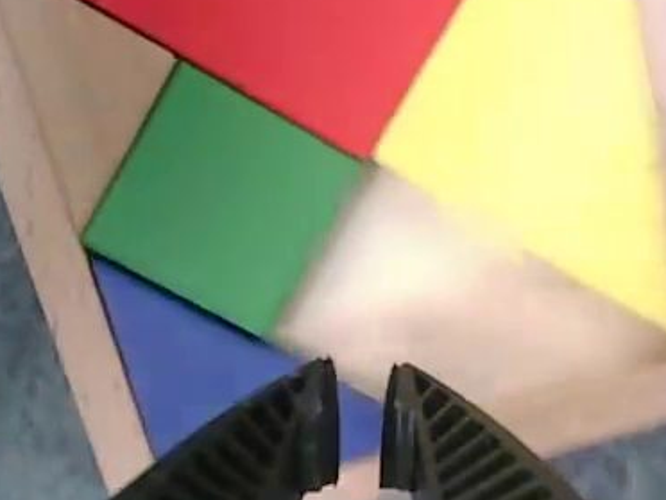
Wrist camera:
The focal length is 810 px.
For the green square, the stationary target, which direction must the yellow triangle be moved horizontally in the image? left
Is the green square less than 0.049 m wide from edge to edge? Yes
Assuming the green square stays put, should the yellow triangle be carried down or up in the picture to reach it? down
